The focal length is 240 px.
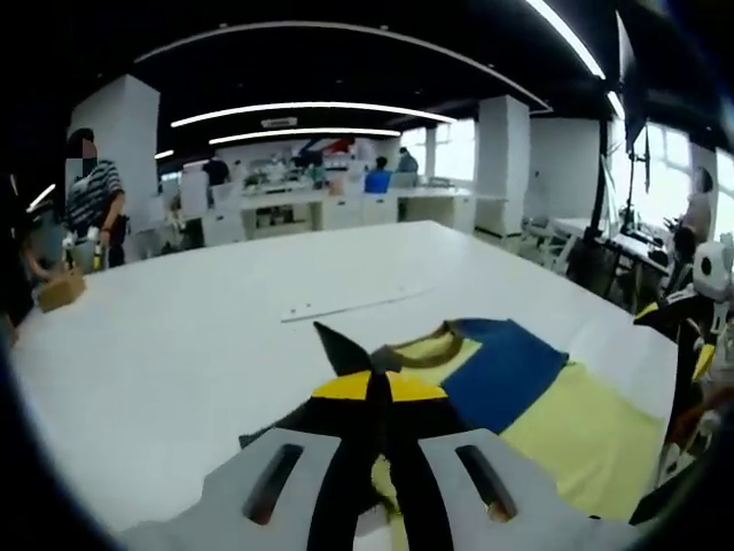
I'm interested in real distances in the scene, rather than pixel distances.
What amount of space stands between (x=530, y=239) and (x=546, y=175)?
70.39 inches

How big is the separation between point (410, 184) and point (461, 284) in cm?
345.9

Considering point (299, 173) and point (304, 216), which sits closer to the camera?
point (304, 216)

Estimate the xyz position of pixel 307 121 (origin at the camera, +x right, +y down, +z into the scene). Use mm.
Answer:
(-1829, -3961, 5395)

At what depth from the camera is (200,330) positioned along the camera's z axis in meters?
0.356

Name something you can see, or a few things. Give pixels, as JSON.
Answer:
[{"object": "dark grey sleeve", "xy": [334, 346]}]

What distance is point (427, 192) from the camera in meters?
2.988

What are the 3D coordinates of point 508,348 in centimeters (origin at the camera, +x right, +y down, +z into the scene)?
(20.3, 11.9, 32.4)

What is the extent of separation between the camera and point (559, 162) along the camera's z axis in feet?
10.609

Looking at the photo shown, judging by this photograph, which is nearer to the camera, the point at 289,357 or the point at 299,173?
the point at 289,357

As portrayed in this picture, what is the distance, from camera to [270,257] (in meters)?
0.704

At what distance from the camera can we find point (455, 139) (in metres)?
4.777

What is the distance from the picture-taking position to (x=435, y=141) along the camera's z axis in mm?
5352

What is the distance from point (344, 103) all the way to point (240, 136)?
2884 millimetres

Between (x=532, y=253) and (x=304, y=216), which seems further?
(x=304, y=216)

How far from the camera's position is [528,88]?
8.553 feet

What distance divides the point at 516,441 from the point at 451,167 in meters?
5.695

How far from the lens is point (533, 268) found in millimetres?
643
